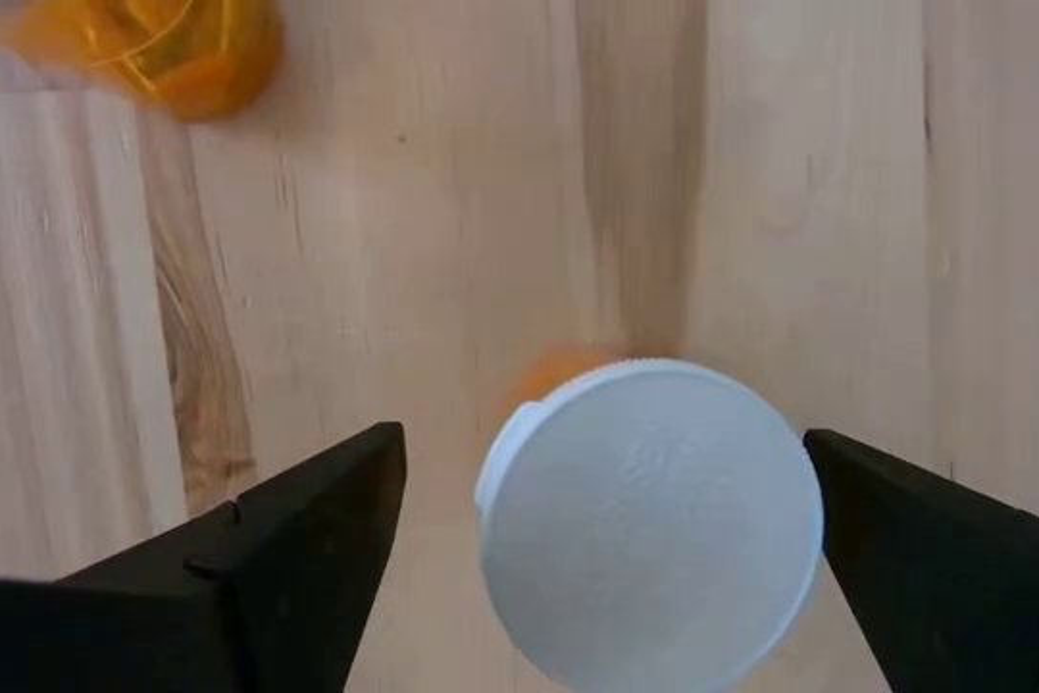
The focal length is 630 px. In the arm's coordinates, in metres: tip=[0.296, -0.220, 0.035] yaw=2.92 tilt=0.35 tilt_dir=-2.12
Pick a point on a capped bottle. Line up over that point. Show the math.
Capped bottle: at (649, 518)
Spot straight below the gripper: (613, 461)
Error right in the image ≈ -0.003 m
Error up in the image ≈ -0.002 m
Image right, in the arm's axes = (cos(yaw), sin(yaw)) = (cos(2.92), sin(2.92)) = (-0.976, 0.220)
Image up, in the arm's axes = (-sin(yaw), cos(yaw)) = (-0.220, -0.976)
Move = error right · image right + error up · image up = -0.003 · (-0.976, 0.220) + (-0.002) · (-0.220, -0.976) = (0.003, 0.001) m
Target = tip + move = (0.296, -0.220) + (0.003, 0.001) = (0.299, -0.219) m
Distance to move = √(0.003² + 0.001²) = 0.003 m
Lined up before the move (within 0.02 m)? 0.003 < 0.02, so yes
